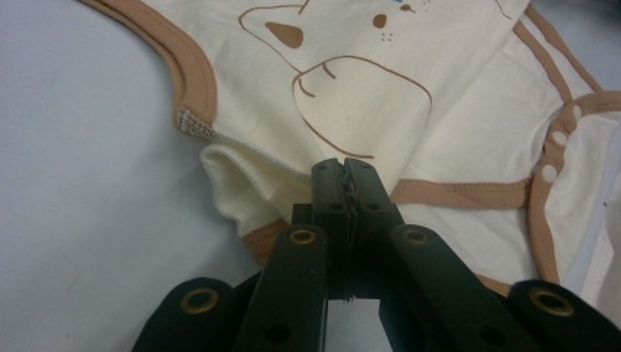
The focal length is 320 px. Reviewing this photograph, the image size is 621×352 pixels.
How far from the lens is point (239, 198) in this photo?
0.345 ft

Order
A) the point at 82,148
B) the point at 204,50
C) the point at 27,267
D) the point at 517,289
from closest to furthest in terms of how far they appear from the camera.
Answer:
the point at 517,289 → the point at 27,267 → the point at 82,148 → the point at 204,50

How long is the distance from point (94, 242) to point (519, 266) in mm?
167

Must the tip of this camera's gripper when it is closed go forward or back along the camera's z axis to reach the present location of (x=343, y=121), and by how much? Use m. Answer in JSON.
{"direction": "forward", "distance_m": 0.029}

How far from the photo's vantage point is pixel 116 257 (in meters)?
0.11

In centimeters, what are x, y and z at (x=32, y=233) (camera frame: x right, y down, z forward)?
(-9.3, 1.9, 10.6)

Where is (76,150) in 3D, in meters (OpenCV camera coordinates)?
(-0.090, -0.010, 0.121)

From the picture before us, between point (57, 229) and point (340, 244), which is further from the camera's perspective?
point (57, 229)

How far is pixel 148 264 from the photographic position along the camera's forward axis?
108 mm

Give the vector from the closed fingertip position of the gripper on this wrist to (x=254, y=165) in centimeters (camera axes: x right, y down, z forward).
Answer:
(-2.9, -1.1, -0.5)

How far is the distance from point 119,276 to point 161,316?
6.4cm

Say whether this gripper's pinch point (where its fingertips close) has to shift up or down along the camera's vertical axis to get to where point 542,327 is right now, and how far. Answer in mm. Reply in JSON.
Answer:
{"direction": "down", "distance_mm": 18}

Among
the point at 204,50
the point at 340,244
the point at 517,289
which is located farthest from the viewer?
the point at 204,50

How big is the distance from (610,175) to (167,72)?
0.24m

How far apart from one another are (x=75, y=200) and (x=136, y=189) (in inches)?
0.80

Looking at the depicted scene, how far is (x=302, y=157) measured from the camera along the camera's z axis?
11.8 centimetres

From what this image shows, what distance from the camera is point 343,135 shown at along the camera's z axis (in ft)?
0.45

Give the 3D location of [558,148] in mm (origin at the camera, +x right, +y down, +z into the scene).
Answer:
(132, -15, 168)

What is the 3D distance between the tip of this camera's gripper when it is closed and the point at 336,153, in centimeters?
2.5

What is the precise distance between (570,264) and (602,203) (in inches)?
1.91

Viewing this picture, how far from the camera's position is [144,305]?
4.05 inches

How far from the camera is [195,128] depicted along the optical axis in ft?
0.38

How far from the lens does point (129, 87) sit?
0.14 meters

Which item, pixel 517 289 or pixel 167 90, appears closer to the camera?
pixel 517 289

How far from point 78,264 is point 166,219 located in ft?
0.10

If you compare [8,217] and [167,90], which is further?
[167,90]

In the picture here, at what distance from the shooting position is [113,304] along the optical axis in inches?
3.99
